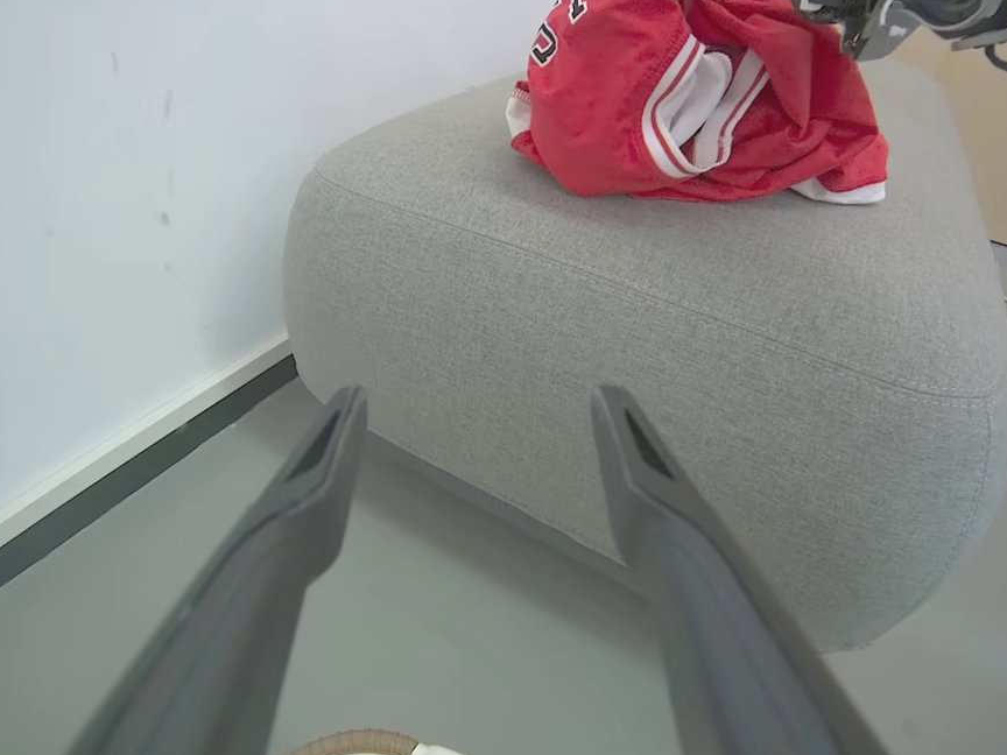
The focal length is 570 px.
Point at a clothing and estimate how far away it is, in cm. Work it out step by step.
Pixel: (689, 99)
Edges: (528, 68), (860, 73)
Apparent size = sqrt((860 - 528)^2 + (73 - 68)^2) = 332 px
Actual size: about 20.1 cm
Distance = focal length * actual size / apparent size = 570 * 20.1 / 332 = 34.5 cm
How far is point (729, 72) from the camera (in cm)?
33.7
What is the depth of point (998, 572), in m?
0.565
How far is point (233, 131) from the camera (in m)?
0.512
